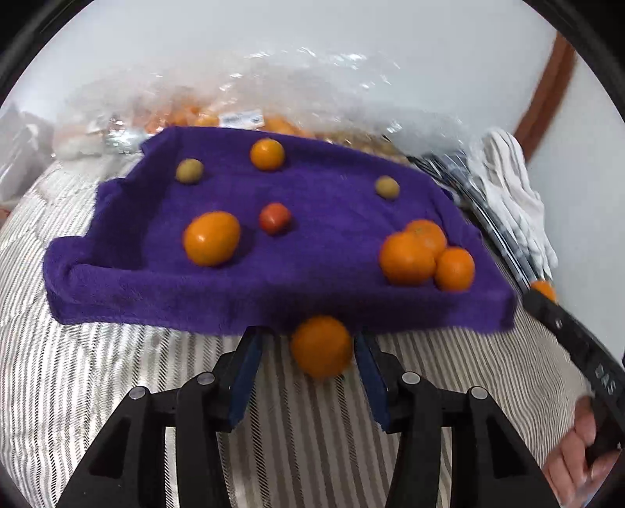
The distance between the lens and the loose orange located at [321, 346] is 109mm.
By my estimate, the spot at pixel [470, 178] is 300mm from the camera.
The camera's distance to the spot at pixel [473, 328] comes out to 176mm.
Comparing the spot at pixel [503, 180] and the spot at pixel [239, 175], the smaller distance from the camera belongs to the spot at pixel [239, 175].
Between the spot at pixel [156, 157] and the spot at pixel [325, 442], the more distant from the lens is the spot at pixel [156, 157].
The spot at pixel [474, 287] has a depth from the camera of 197mm.
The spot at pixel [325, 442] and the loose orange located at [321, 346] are 55mm apart.
